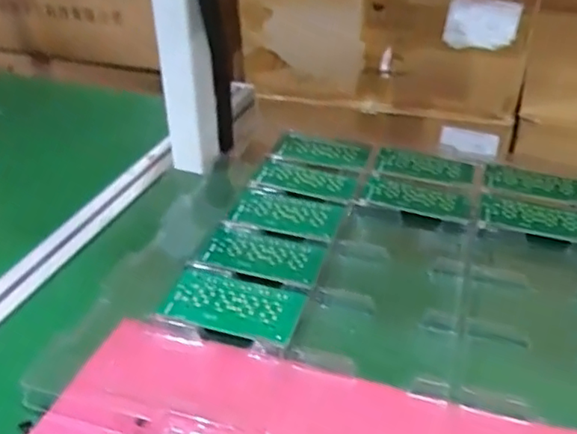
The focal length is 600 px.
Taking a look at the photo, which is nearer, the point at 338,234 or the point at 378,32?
the point at 338,234

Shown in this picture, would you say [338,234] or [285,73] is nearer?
[338,234]

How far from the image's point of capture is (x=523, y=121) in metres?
1.074

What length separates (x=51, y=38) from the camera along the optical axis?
120.5 centimetres

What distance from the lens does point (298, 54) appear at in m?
1.099

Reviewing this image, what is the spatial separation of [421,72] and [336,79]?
151 mm

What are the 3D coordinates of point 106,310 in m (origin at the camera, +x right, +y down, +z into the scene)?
(-0.148, 0.076, 0.493)

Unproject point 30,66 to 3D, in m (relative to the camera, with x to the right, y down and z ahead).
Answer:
(-0.528, -0.307, 1.237)

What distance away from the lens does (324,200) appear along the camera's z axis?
0.612 metres

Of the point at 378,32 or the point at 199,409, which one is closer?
the point at 199,409

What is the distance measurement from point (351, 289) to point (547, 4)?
3.650 ft

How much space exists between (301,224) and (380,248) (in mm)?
79

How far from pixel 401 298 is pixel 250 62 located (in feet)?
2.453

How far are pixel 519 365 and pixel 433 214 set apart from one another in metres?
0.190

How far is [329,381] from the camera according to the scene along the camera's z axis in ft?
1.391

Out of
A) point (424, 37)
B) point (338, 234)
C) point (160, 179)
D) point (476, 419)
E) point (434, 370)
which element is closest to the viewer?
point (476, 419)

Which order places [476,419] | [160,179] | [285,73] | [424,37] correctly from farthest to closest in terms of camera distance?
1. [285,73]
2. [424,37]
3. [160,179]
4. [476,419]

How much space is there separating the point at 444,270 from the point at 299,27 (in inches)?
26.55

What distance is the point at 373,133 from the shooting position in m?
1.137

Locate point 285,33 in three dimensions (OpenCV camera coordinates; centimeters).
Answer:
(-0.5, -32.8, 108.3)

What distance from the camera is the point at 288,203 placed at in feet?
1.974

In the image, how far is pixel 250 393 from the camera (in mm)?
414

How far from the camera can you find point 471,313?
0.477 metres
